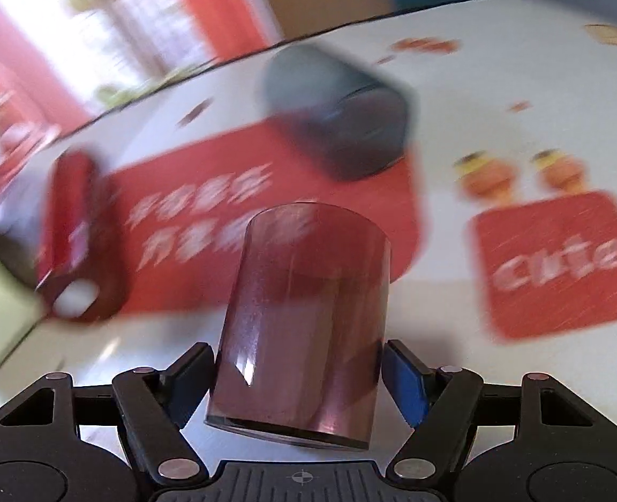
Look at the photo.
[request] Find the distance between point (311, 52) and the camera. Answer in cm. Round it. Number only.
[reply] 25
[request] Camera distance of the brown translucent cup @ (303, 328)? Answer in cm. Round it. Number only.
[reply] 11
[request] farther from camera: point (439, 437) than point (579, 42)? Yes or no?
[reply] no
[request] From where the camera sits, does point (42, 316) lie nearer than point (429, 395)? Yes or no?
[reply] no
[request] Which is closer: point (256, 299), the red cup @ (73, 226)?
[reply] point (256, 299)
